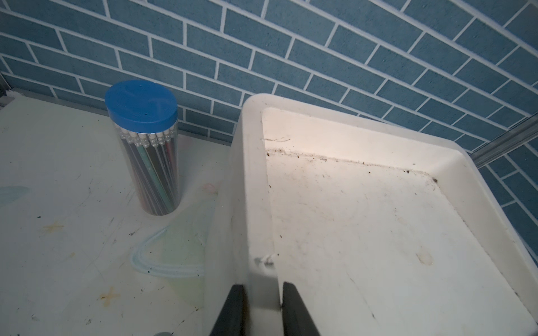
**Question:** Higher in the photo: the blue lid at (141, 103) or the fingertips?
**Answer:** the blue lid at (141, 103)

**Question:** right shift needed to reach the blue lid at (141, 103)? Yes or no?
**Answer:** no

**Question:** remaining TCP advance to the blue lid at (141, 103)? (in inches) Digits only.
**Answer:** 6.0

